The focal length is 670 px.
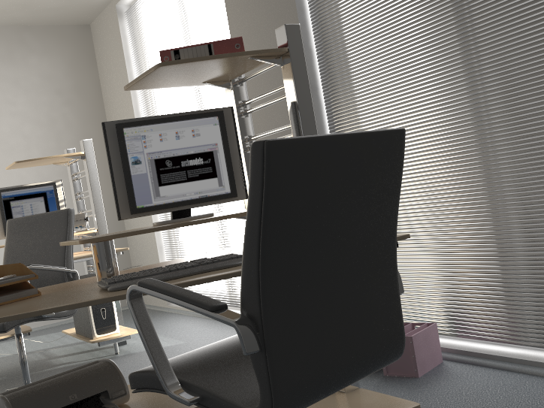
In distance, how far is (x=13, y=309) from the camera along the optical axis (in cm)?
192

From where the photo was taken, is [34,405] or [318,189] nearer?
[318,189]

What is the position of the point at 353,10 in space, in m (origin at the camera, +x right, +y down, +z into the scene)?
(0.44, -1.04, 3.59)

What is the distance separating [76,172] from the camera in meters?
5.34

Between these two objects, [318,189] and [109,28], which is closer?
[318,189]

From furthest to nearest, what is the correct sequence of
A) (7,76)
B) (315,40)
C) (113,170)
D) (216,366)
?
(7,76), (315,40), (113,170), (216,366)

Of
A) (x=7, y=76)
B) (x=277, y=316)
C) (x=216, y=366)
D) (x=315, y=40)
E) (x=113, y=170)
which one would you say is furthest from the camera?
(x=7, y=76)

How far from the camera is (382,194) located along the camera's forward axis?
1.60 meters

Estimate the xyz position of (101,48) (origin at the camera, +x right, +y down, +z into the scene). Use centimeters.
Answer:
(-173, -158, 675)

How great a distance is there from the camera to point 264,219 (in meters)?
1.31

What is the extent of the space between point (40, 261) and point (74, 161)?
5.50 feet

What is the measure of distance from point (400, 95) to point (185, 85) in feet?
3.76

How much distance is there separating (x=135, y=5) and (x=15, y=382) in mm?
3468

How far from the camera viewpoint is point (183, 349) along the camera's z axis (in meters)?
4.48

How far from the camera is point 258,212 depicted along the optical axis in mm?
1319

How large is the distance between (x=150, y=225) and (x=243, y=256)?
201 inches

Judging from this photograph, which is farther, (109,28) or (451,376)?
(109,28)

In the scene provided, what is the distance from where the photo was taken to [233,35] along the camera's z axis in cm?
453

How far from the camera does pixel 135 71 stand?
6.25 m

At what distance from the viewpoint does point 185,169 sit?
8.45ft

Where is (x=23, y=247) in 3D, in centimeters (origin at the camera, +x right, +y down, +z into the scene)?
(-144, 25, 383)

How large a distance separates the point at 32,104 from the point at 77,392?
4.93m

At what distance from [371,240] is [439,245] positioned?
1.81m
